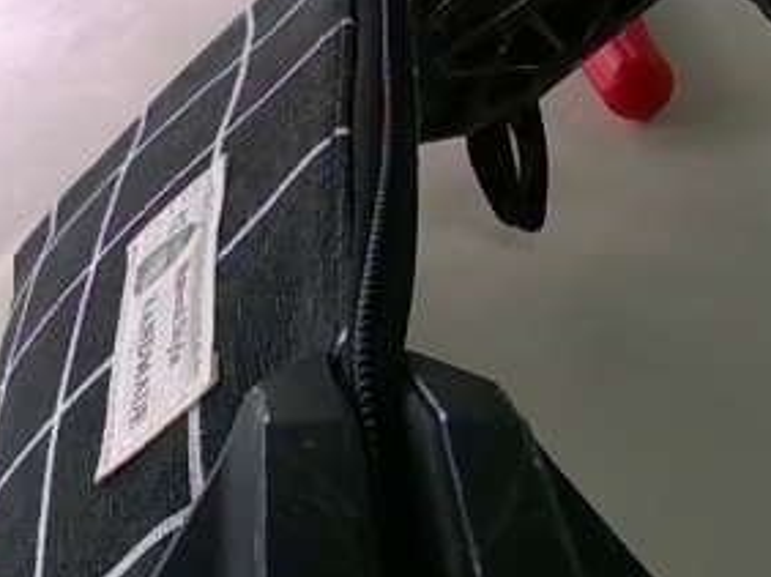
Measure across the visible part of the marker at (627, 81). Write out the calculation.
Physical size ≈ 1.5 cm
Endpoints: (603, 103), (661, 53)
Apparent size = √((661 − 603)² + (103 − 53)²) = 77 px
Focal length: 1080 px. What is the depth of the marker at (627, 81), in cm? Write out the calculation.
Distance = focal length × physical size ÷ apparent size = 1080 × 1.5 ÷ 77 = 21.0 cm
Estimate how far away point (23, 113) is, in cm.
31.2
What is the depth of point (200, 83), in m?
0.199
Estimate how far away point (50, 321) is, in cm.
19.5
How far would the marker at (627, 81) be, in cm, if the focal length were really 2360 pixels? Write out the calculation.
Distance = focal length × physical size ÷ apparent size = 2360 × 1.5 ÷ 77 = 46.0 cm
